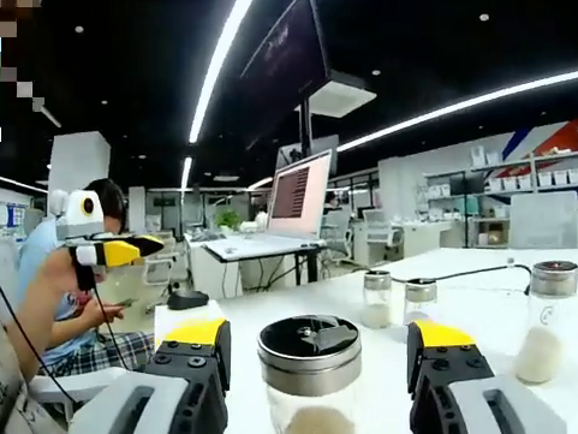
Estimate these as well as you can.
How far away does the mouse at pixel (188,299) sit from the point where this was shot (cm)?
Roughly 50.9 cm from the viewpoint.

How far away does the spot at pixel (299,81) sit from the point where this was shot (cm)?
Roughly 60.3 cm from the viewpoint.

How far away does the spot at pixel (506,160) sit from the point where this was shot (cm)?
Roughly 355.7 cm from the viewpoint.

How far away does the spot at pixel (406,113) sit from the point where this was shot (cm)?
Roughly 386.1 cm from the viewpoint.

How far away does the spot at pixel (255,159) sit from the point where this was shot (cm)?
Roughly 520.9 cm from the viewpoint.

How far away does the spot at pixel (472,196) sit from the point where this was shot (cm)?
Roughly 317.1 cm from the viewpoint.

